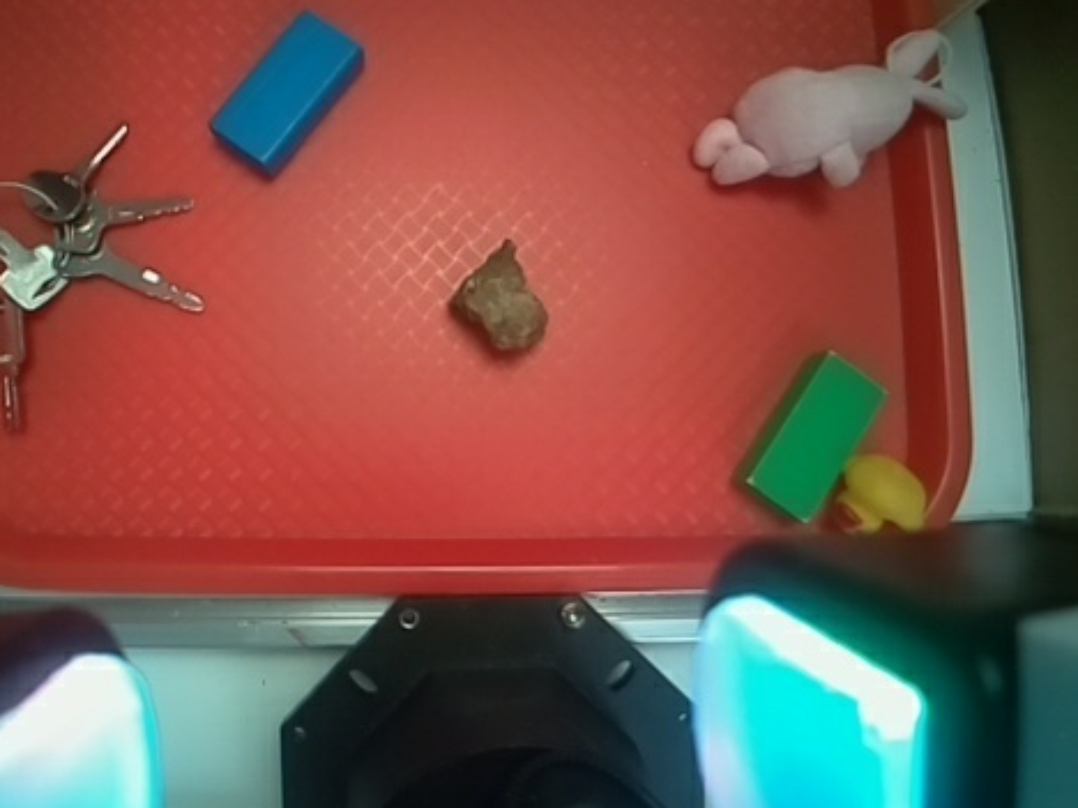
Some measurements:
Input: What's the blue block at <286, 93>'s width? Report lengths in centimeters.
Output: 3.2 cm
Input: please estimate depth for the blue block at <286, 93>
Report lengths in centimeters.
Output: 29.3 cm
